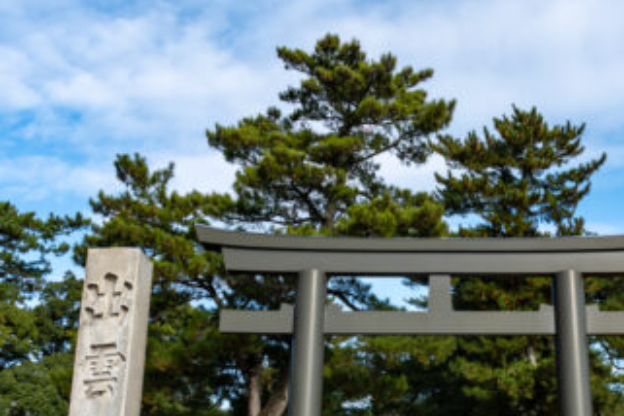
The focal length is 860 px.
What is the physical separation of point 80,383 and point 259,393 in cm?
938

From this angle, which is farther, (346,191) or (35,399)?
(35,399)

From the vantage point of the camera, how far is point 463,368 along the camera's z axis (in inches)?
796

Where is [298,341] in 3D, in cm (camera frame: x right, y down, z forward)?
(-19, 211, 1378)

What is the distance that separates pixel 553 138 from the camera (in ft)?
75.1

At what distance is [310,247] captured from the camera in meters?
14.4

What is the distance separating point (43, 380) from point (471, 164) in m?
14.0

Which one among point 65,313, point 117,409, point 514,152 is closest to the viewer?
point 117,409

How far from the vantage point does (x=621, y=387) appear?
2356 cm

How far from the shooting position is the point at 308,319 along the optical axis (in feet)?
45.4

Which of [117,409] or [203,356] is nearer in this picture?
[117,409]

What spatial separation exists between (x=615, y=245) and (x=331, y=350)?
8.19 meters

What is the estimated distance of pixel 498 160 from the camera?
22748 mm

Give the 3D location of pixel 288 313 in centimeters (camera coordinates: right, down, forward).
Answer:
(-35, 173, 1422)

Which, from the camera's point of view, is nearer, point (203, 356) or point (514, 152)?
point (203, 356)

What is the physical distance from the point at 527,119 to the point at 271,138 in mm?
6959

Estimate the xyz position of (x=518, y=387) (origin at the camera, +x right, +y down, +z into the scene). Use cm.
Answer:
(483, 422, 1970)

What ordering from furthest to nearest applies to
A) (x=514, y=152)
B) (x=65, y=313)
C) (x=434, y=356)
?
(x=65, y=313) > (x=514, y=152) > (x=434, y=356)

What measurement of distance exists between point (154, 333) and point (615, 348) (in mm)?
12071

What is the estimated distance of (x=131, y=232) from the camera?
19753 mm

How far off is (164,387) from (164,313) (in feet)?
5.69

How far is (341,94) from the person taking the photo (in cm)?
2266

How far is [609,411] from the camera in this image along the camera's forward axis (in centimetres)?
2201
